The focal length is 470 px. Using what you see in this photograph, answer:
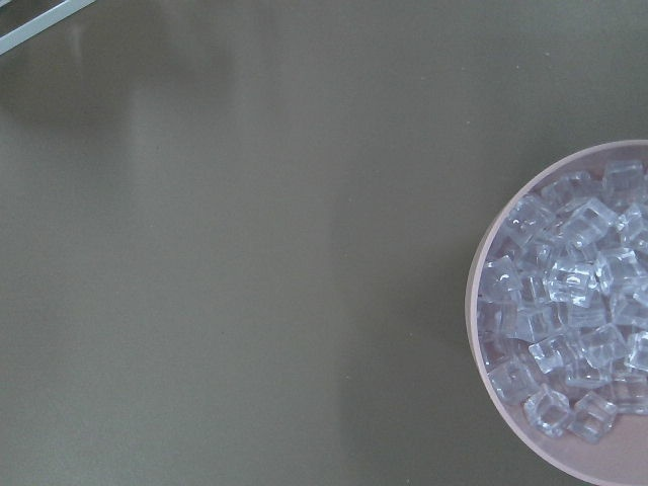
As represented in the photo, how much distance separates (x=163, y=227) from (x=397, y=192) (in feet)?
0.605

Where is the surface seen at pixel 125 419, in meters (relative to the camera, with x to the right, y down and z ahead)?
(-0.155, 0.135, 0.365)

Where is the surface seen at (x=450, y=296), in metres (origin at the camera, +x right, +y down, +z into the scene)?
(0.097, 0.039, 0.365)

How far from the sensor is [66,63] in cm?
37.1

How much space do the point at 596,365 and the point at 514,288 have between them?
0.248ft

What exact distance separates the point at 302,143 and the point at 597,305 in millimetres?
237

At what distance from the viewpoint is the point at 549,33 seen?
367 mm

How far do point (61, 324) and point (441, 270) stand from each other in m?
0.299

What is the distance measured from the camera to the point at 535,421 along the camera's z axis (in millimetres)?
299

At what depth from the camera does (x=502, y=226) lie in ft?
0.955

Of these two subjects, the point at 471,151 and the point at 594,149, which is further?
the point at 471,151

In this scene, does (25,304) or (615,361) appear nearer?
(615,361)

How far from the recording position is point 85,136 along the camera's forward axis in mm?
369

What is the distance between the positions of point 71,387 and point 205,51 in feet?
0.927

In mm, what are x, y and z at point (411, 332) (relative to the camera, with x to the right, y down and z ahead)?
(67, 67, 364)

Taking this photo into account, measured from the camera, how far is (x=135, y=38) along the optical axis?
371 mm

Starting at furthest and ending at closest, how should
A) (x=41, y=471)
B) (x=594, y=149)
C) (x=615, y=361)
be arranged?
(x=41, y=471), (x=615, y=361), (x=594, y=149)

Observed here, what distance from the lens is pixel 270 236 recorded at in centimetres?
36.7

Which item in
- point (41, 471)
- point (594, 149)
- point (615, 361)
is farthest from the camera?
point (41, 471)

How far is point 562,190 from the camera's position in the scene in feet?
0.985

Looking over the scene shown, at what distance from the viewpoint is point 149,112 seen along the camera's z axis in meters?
0.370

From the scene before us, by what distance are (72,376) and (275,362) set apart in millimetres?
159

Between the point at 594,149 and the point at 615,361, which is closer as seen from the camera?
the point at 594,149
